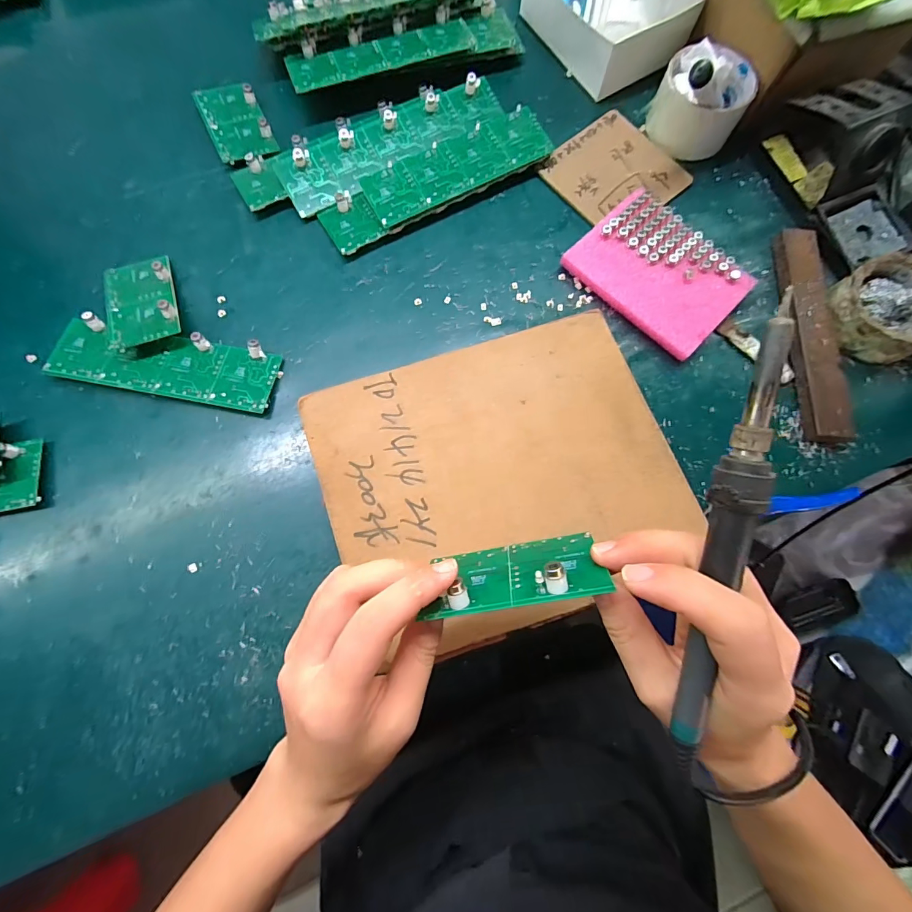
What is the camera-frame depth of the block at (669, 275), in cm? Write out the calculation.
Edges: (596, 224), (719, 326)
Real size across the view ≈ 14.1 cm
Size in pixels = √((719 - 596)² + (326 - 224)²) = 160 px
Focal length ≈ 430 px
Distance from the camera = focal length × real size / size in pixels = 430 × 14.1 / 160 = 37.9 cm
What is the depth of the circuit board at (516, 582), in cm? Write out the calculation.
Edges: (417, 616), (614, 585)
Real size across the view ≈ 9.9 cm
Size in pixels = √((614 - 417)² + (616 - 585)²) = 199 px
Distance from the camera = focal length × real size / size in pixels = 430 × 9.9 / 199 = 21.4 cm
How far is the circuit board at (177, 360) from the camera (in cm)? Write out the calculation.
Edges: (55, 343), (275, 385)
Real size across the view ≈ 18.3 cm
Size in pixels = √((275 - 55)² + (385 - 343)²) = 224 px
Distance from the camera = focal length × real size / size in pixels = 430 × 18.3 / 224 = 35.1 cm
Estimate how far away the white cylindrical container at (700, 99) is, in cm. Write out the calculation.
Edges: (732, 50), (665, 152)
Real size across the view ≈ 11.5 cm
Size in pixels = √((732 - 665)² + (152 - 50)²) = 122 px
Distance from the camera = focal length × real size / size in pixels = 430 × 11.5 / 122 = 40.5 cm
